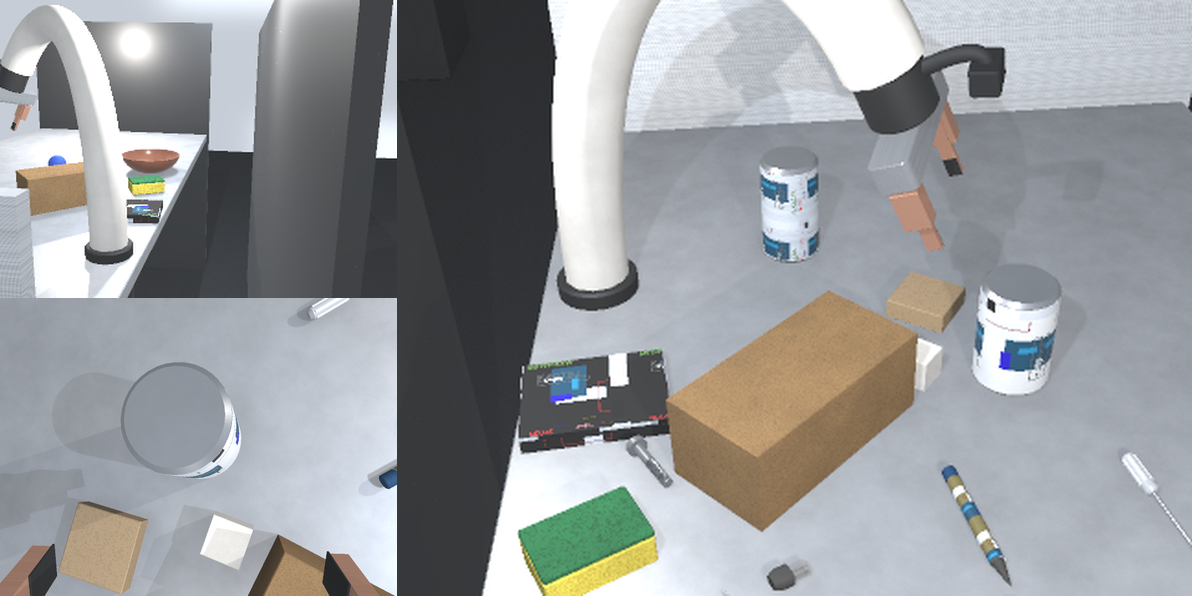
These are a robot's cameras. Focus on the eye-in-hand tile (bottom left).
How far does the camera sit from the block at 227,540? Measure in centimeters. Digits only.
28.2
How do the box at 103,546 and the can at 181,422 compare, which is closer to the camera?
can
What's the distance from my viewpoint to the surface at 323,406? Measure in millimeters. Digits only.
314
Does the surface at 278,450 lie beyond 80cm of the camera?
no
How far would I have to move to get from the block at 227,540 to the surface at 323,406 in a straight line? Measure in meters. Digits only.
0.146
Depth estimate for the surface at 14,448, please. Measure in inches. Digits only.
14.3
